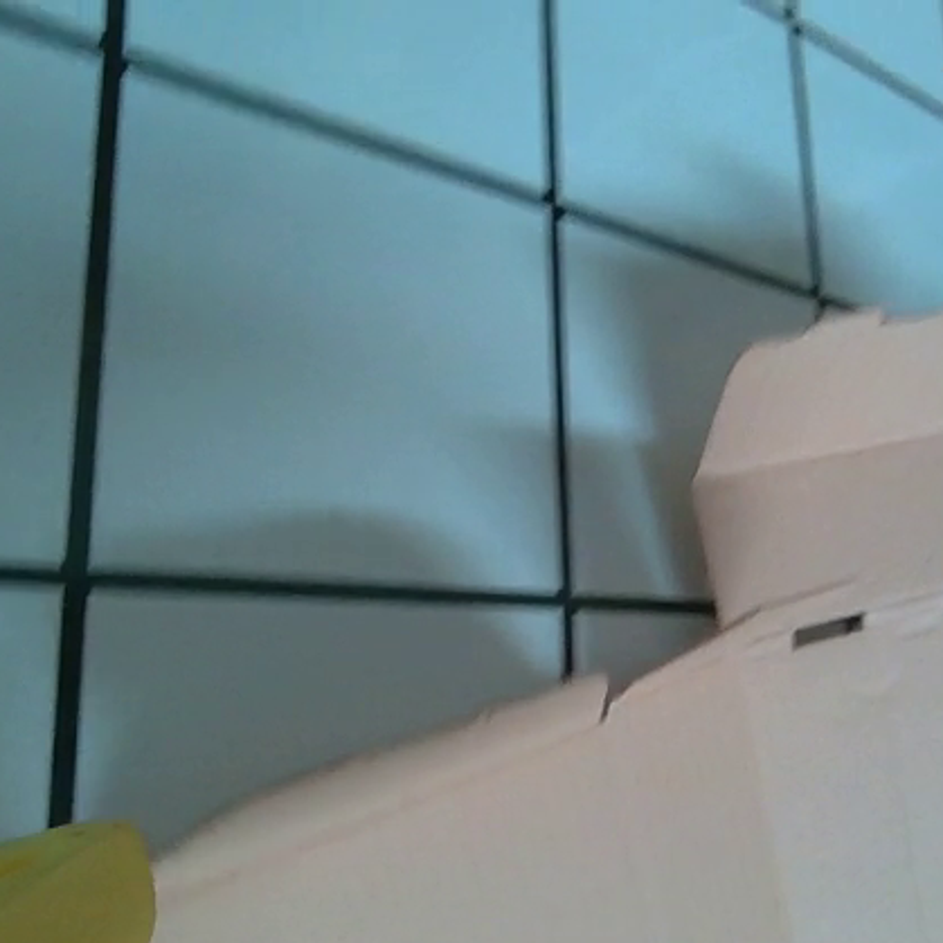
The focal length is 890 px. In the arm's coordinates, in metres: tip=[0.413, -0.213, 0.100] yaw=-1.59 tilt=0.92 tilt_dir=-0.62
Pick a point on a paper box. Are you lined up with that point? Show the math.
Paper box: pixel (748, 865)
Where the gripper would land if it went straight down: (301, 830)
Offset right in the picture ~ 0.113 m
Offset up in the picture ~ -0.012 m
Picture right, in the arm's axes = (cos(yaw), sin(yaw)) = (cos(-1.59), sin(-1.59)) = (-0.019, -1.000)
Picture up, in the arm's axes = (-sin(yaw), cos(yaw)) = (1.000, -0.019)
Move = offset right * picture right + offset up * picture up = 0.113 * (-0.019, -1.000) + (-0.012) * (1.000, -0.019) = (-0.014, -0.113) m
Goal = tip + move = (0.413, -0.213) + (-0.014, -0.113) = (0.399, -0.326) m
Distance to move = sqrt((-0.014)**2 + (-0.113)**2) = 0.114 m
Lined up (within 0.02 m)? 0.114 >= 0.02, so no
